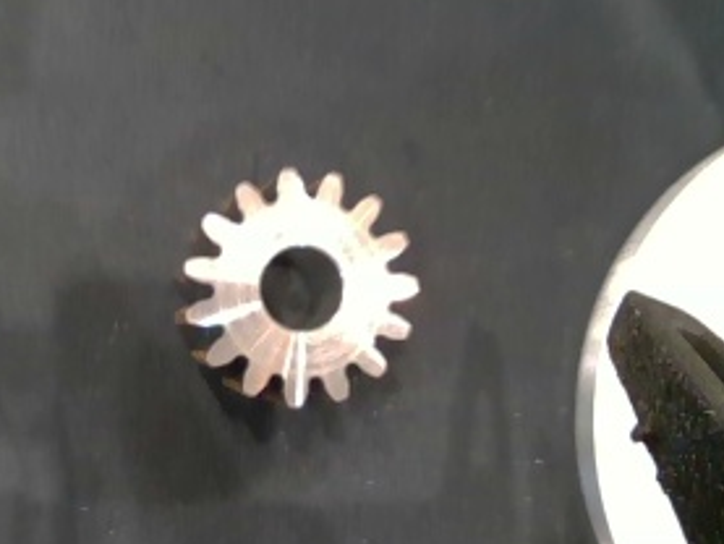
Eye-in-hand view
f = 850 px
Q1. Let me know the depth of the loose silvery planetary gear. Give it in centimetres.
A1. 17.7 cm

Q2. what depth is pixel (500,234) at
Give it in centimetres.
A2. 19.3 cm

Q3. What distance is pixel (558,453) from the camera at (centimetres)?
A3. 19.4 cm

